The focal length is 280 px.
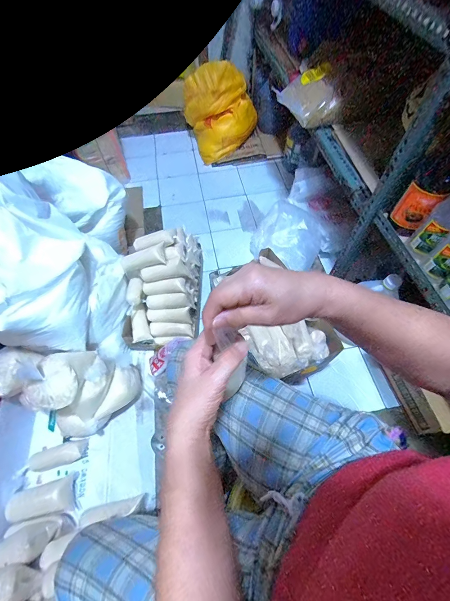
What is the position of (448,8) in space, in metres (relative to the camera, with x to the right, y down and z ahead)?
(0.338, -0.440, 0.419)

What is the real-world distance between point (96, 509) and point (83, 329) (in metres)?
0.433

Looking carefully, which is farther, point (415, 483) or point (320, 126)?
point (320, 126)

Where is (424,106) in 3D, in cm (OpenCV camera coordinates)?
(35.6, -34.6, 49.6)

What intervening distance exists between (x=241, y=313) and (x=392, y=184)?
55.8 cm

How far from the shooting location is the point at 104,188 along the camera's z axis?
2.946 feet

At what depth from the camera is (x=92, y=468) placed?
750 mm

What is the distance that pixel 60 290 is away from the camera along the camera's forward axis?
0.617 meters

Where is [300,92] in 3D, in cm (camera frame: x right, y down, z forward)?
(23.6, -65.0, 86.9)

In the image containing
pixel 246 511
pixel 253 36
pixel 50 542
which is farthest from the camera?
pixel 253 36

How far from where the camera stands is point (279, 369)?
717 millimetres

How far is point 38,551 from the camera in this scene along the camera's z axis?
0.567 metres

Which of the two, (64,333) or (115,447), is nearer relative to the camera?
(64,333)

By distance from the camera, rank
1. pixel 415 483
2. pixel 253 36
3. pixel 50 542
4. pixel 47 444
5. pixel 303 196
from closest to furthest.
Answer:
pixel 415 483 → pixel 50 542 → pixel 47 444 → pixel 303 196 → pixel 253 36

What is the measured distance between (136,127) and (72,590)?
176.0cm

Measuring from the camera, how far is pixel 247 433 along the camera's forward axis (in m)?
0.422

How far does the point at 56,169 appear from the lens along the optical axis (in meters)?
0.815

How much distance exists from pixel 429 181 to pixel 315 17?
766 mm

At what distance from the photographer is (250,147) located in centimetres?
138.6

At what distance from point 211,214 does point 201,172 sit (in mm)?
295

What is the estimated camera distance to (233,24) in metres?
1.287

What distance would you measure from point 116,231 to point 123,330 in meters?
0.347

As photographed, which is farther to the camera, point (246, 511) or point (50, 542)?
point (50, 542)
